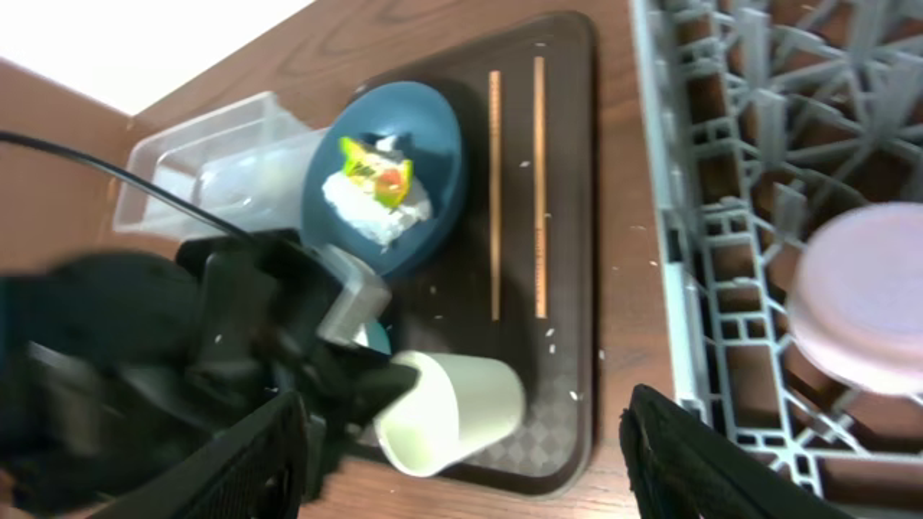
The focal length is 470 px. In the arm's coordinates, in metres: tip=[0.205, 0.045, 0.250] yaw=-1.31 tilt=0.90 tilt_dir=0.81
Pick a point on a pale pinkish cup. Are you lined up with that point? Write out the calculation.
Pale pinkish cup: at (854, 304)
Spot straight below the gripper: (677, 411)
Gap right in the picture ≈ 0.085 m
Gap up in the picture ≈ 0.039 m
Picture right, in the arm's axes = (cos(yaw), sin(yaw)) = (cos(-1.31), sin(-1.31)) = (0.258, -0.966)
Picture up, in the arm's axes = (-sin(yaw), cos(yaw)) = (0.966, 0.258)
Move = gap right · picture right + gap up · picture up = 0.085 · (0.258, -0.966) + 0.039 · (0.966, 0.258) = (0.060, -0.072) m
Target = tip + move = (0.205, 0.045) + (0.060, -0.072) = (0.265, -0.027) m
Length of the move = √(0.060² + (-0.072)²) = 0.094 m
Lined up (within 0.02 m)? 0.094 ≥ 0.02, so no
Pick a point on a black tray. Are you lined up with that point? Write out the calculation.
Black tray: at (437, 317)
Spot straight below the gripper: (677, 411)
Gap right in the picture ≈ -0.189 m
Gap up in the picture ≈ 0.077 m
Picture right, in the arm's axes = (cos(yaw), sin(yaw)) = (cos(-1.31), sin(-1.31)) = (0.258, -0.966)
Picture up, in the arm's axes = (-sin(yaw), cos(yaw)) = (0.966, 0.258)
Move = gap right · picture right + gap up · picture up = -0.189 · (0.258, -0.966) + 0.077 · (0.966, 0.258) = (0.026, 0.202) m
Target = tip + move = (0.205, 0.045) + (0.026, 0.202) = (0.231, 0.247) m
Length of the move = √(0.026² + 0.202²) = 0.204 m
Lined up (within 0.02 m)? 0.204 ≥ 0.02, so no
